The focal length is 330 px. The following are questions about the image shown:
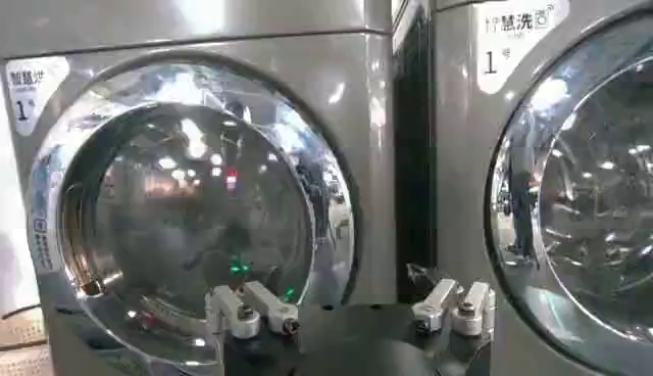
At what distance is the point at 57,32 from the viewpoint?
0.498 metres

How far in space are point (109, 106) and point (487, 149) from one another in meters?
0.627

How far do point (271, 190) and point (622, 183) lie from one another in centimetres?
59.0

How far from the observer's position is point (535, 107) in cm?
54.1

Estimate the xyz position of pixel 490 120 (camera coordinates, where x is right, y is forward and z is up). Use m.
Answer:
(0.276, 0.567, 0.124)

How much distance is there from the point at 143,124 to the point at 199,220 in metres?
0.186

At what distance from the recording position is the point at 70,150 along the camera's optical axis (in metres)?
0.531

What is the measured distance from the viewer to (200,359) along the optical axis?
578 millimetres

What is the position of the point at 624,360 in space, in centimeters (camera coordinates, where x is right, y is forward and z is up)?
(48.4, 54.0, -27.3)

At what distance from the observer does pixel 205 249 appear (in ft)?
1.975

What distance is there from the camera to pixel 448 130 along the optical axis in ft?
1.910

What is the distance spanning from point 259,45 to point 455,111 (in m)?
0.343

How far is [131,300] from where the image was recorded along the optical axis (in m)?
0.620

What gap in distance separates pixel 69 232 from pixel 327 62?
0.525m

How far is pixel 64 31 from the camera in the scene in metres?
0.498

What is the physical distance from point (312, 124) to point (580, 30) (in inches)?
17.61

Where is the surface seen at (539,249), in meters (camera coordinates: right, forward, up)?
(0.364, 0.571, -0.098)

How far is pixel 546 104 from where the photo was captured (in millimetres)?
539
